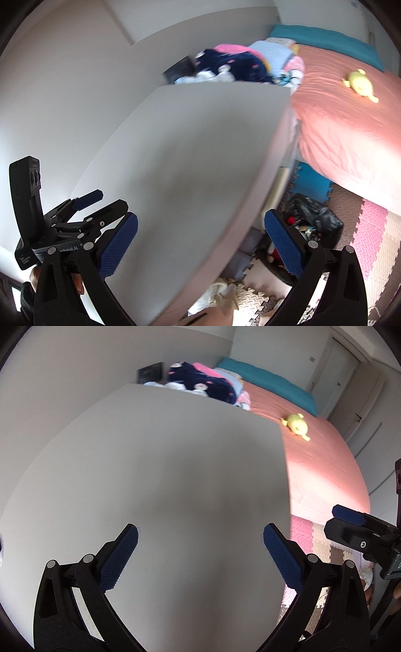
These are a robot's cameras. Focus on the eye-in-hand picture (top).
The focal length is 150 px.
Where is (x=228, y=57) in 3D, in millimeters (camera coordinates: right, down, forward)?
(111, -447, 487)

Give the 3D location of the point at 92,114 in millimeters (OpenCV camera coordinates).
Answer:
(-361, -183, 397)

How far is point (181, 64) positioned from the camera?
1.860 ft

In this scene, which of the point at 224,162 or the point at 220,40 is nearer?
the point at 224,162

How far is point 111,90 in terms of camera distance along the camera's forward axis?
41.3 cm

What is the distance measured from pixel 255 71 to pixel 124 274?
662mm

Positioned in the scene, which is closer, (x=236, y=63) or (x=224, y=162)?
(x=224, y=162)

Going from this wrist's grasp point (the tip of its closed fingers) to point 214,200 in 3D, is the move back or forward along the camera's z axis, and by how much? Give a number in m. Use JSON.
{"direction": "forward", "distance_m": 0.074}

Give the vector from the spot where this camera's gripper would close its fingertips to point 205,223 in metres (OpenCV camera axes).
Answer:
(0.005, 0.033, 0.061)

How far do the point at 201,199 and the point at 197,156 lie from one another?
3.03 inches

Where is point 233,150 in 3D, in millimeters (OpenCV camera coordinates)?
(50, -28, 234)

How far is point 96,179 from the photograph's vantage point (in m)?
0.363

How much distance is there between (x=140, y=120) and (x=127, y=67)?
0.231m

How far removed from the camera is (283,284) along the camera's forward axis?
0.571 metres

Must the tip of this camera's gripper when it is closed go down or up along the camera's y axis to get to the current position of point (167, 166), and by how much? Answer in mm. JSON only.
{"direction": "up", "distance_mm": 41}

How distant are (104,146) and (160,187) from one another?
1.140ft

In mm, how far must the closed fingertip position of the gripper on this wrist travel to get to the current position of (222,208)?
70

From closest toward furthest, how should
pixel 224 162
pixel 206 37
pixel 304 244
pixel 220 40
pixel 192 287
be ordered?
pixel 304 244, pixel 192 287, pixel 224 162, pixel 206 37, pixel 220 40

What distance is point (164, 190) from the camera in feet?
0.803

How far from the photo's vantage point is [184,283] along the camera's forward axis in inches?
6.02

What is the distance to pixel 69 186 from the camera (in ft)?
1.294

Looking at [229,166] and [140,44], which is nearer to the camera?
[229,166]

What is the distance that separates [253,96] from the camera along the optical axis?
288 mm

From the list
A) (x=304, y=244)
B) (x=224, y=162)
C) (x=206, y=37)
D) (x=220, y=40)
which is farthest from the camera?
(x=220, y=40)

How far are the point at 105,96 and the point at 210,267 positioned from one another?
557 mm

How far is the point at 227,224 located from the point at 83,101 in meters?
0.530

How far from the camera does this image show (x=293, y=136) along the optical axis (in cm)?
55.4
